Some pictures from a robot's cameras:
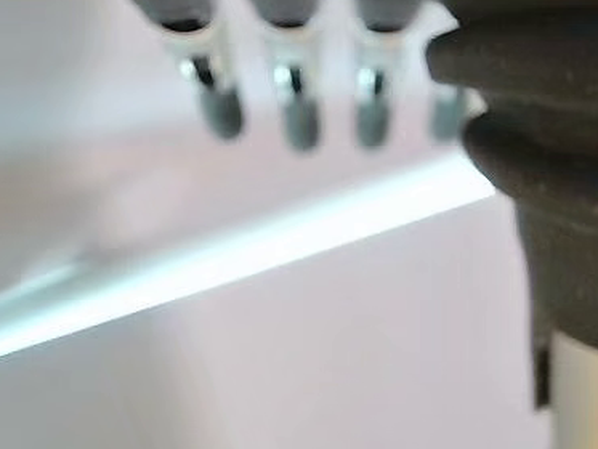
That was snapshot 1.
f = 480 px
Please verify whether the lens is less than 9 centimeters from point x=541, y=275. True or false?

true

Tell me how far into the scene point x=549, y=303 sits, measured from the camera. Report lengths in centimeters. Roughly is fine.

about 6 centimeters

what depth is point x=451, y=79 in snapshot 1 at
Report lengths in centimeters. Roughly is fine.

about 6 centimeters

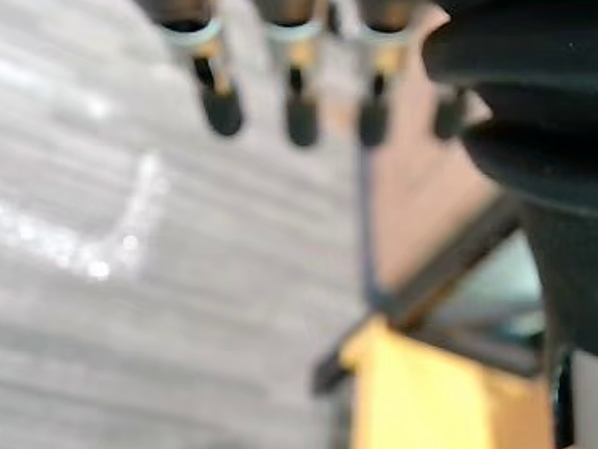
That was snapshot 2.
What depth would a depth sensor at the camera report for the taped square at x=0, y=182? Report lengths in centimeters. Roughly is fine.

about 70 centimeters

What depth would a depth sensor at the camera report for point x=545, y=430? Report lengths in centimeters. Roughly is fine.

about 46 centimeters

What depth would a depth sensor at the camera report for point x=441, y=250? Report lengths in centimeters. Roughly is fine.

about 50 centimeters

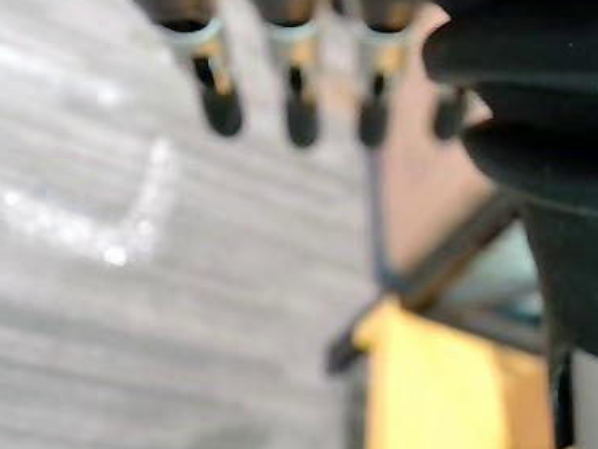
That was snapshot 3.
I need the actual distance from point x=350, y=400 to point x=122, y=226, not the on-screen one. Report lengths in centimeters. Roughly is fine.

about 42 centimeters

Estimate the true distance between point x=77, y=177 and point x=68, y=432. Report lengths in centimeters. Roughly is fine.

about 37 centimeters

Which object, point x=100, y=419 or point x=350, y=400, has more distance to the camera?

point x=350, y=400

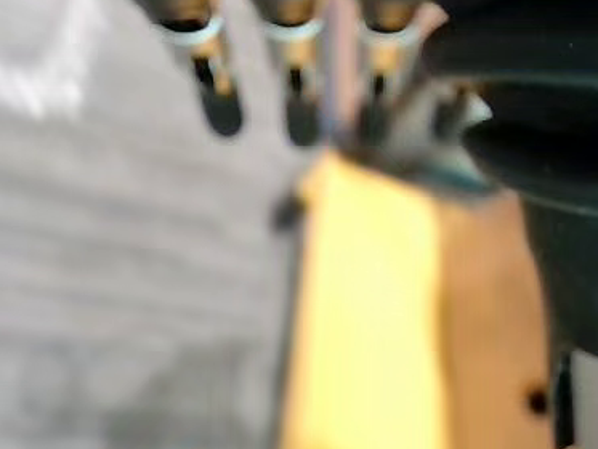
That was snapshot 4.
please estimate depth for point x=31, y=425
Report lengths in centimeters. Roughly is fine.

about 50 centimeters

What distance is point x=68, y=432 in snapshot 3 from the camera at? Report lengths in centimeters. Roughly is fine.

about 54 centimeters

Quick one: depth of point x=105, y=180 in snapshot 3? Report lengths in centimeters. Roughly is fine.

about 76 centimeters

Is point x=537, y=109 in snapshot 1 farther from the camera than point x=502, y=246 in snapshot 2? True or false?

false

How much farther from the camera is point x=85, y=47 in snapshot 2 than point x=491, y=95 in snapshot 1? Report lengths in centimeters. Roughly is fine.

87 centimeters

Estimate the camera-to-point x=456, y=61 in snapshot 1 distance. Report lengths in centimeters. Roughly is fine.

about 6 centimeters

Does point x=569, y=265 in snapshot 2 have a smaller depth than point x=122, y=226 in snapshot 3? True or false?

true

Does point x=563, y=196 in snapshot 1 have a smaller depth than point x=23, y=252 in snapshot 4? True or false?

true

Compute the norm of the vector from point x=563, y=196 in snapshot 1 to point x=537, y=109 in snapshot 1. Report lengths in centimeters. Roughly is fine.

about 1 centimeter

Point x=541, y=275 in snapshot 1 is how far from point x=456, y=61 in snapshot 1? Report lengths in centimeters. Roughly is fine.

about 3 centimeters

